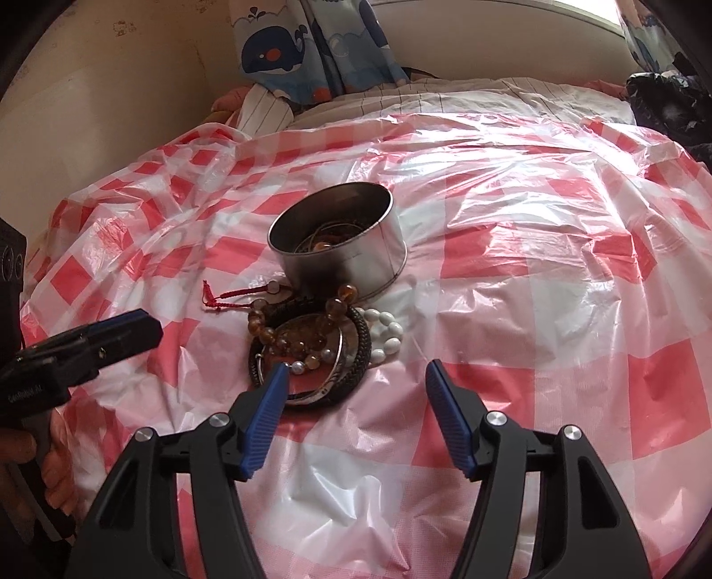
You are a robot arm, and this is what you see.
(1) How far away does pixel column 442, row 444 sit from the point where this was shot (cm)?
Solution: 11
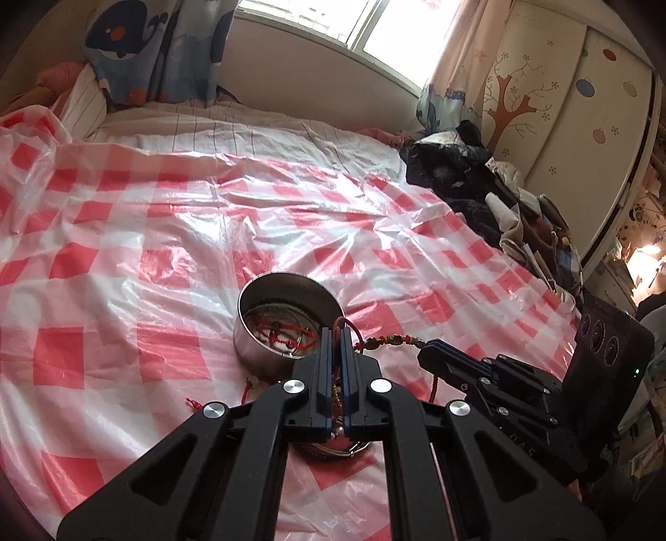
(2) How far away does pixel column 180, row 204 sit from the point where this was shot (cm)?
Solution: 32
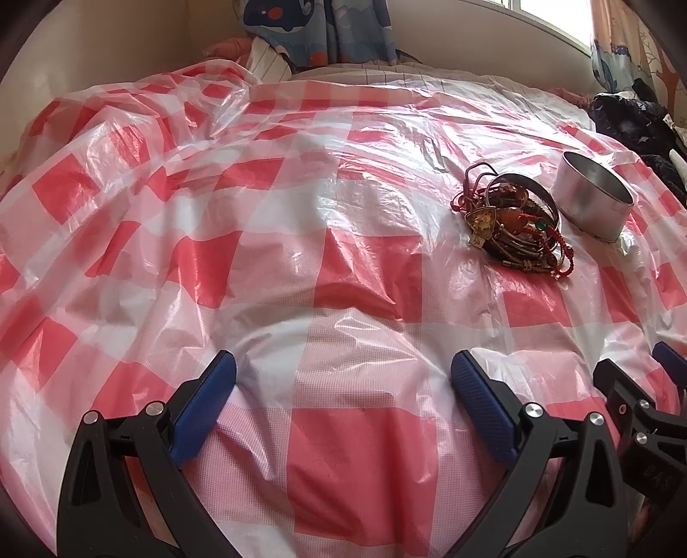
(3) How far away does pixel column 366, row 302 sit from the point where this was shot (cm)?
Solution: 13
